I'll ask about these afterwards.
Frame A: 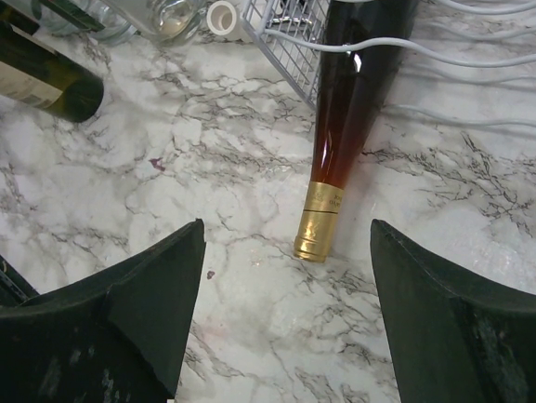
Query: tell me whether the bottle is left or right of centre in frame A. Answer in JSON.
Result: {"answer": "left"}
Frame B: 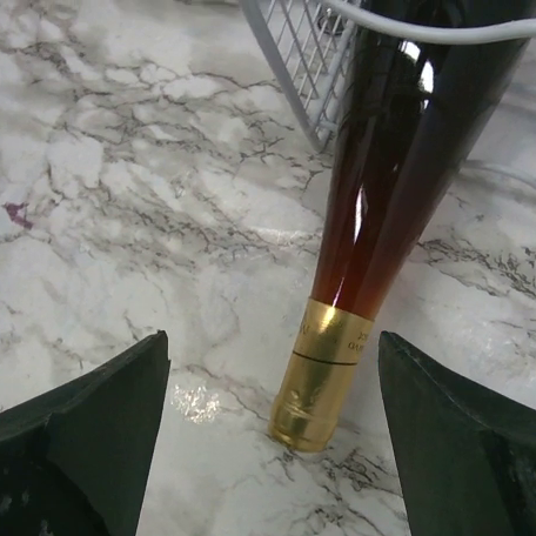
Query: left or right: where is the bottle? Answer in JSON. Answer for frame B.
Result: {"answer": "right"}
